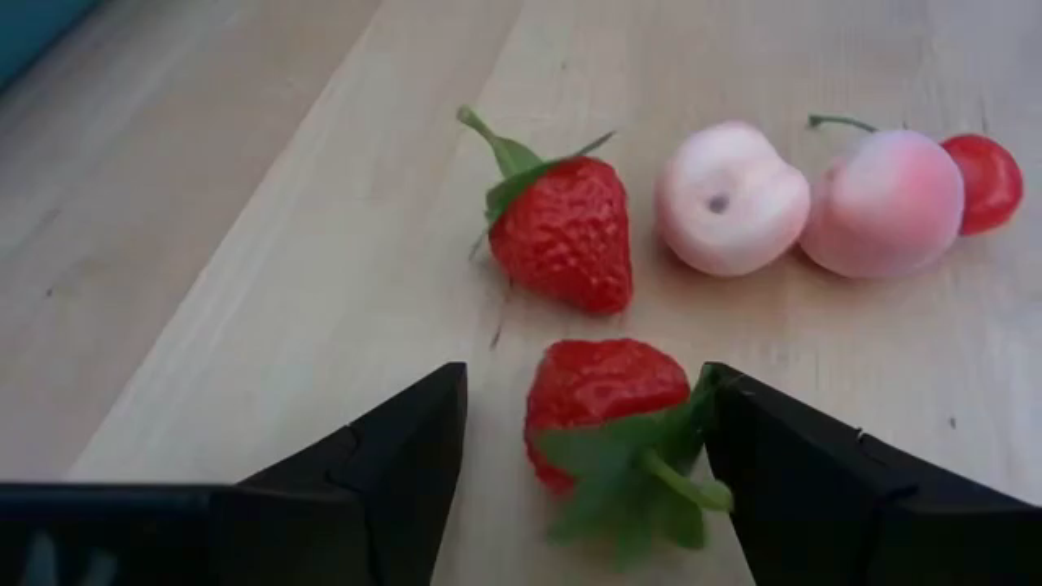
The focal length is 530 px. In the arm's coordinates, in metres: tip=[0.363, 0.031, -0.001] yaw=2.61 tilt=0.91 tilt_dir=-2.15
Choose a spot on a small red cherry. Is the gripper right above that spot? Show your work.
Small red cherry: pixel (982, 179)
Going straight down, the gripper lands at: (574, 390)
Error right in the image ≈ 0.098 m
Error up in the image ≈ 0.047 m
Image right, in the arm's axes = (cos(yaw), sin(yaw)) = (cos(2.61), sin(2.61)) = (-0.862, 0.507)
Image up, in the arm's axes = (-sin(yaw), cos(yaw)) = (-0.507, -0.862)
Move = error right · image right + error up · image up = 0.098 · (-0.862, 0.507) + 0.047 · (-0.507, -0.862) = (-0.108, 0.009) m
Target = tip + move = (0.363, 0.031) + (-0.108, 0.009) = (0.255, 0.040) m
Distance to move = √((-0.108)² + 0.009²) = 0.108 m
Lined up (within 0.02 m)? 0.108 ≥ 0.02, so no
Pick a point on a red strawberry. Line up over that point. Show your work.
Red strawberry: pixel (601, 399)
Going straight down, the gripper lands at: (574, 390)
Error right in the image ≈ 0.001 m
Error up in the image ≈ -0.008 m
Image right, in the arm's axes = (cos(yaw), sin(yaw)) = (cos(2.61), sin(2.61)) = (-0.862, 0.507)
Image up, in the arm's axes = (-sin(yaw), cos(yaw)) = (-0.507, -0.862)
Move = error right · image right + error up · image up = 0.001 · (-0.862, 0.507) + (-0.008) · (-0.507, -0.862) = (0.003, 0.007) m
Target = tip + move = (0.363, 0.031) + (0.003, 0.007) = (0.366, 0.038) m
Distance to move = √(0.003² + 0.007²) = 0.008 m
Lined up before the move (within 0.02 m)? 0.008 < 0.02, so yes
